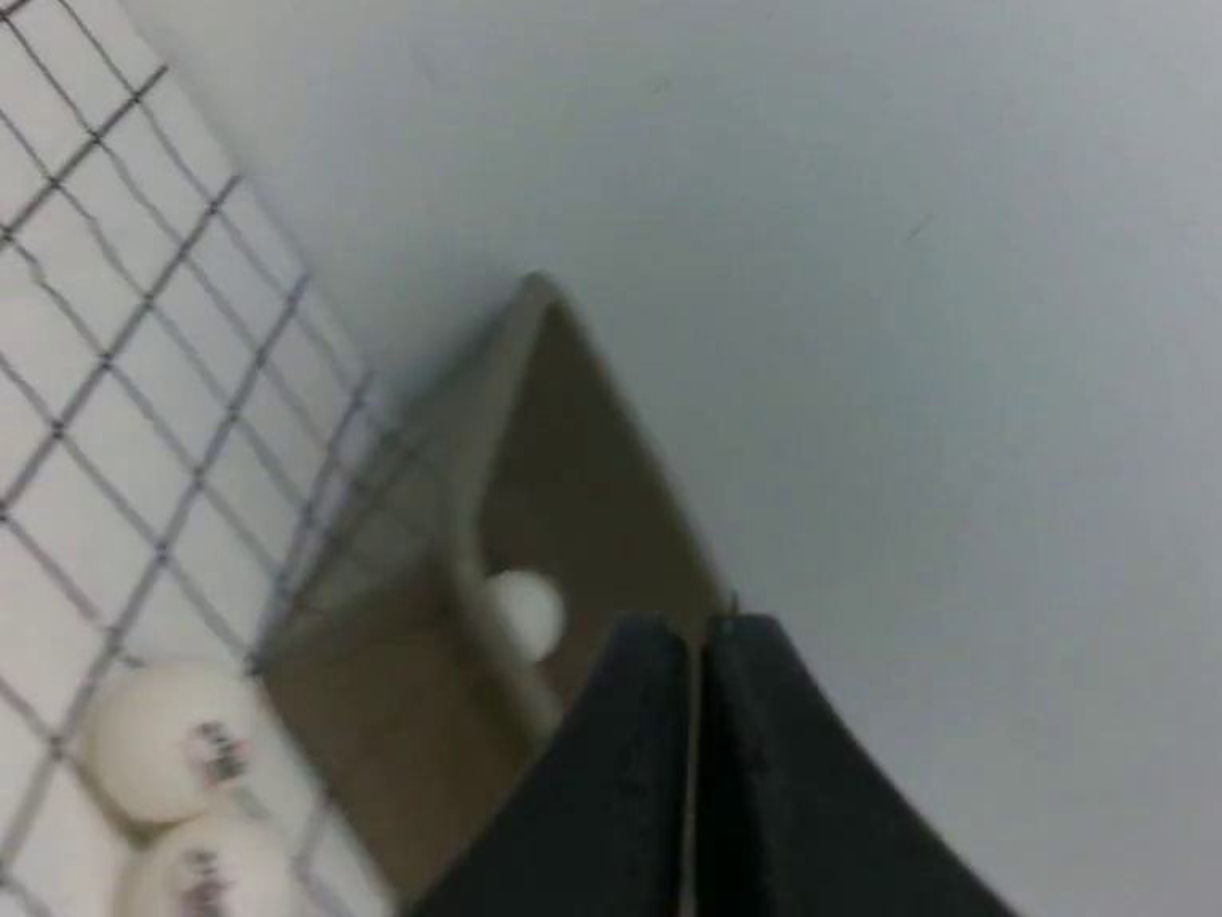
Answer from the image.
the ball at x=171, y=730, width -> 3.8cm, roughly.
